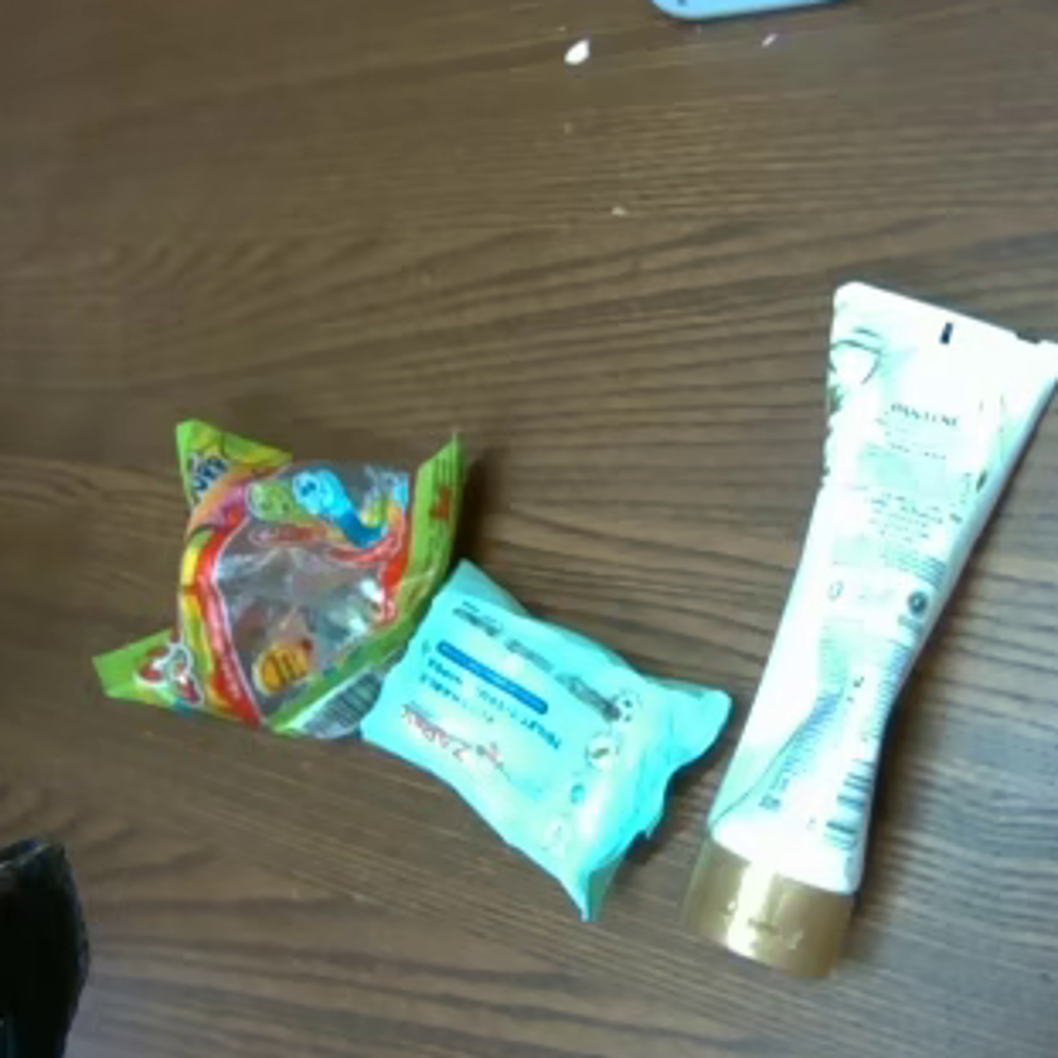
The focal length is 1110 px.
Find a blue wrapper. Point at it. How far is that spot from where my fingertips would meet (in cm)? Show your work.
Where the fingertips would meet: pixel (606, 899), depth: about 9.5 cm
Blue wrapper: pixel (518, 709), depth: about 38.1 cm
Ahead = object depth - fingertip depth = 38.1 - 9.5 = 28.6 cm
Right of the fingertips: about -3.1 cm
Down from the fingertips: about 3.9 cm
Total distance = sqrt(ahead^2 + right^2 + down^2) = sqrt(28.6^2 + (-3.1)^2 + 3.9^2) = 29.0 cm
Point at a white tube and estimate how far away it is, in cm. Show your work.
Position in the image: (940, 379)
Edges: (751, 958), (957, 313)
Apparent size = sqrt((957 - 751)^2 + (958 - 313)^2) = 677 px
Real size: about 21.0 cm
Distance from the camera = focal length * real size / apparent size = 1110 * 21.0 / 677 = 34.4 cm
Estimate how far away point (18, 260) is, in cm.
64.7
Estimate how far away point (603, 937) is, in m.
0.38
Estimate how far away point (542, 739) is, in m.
0.38
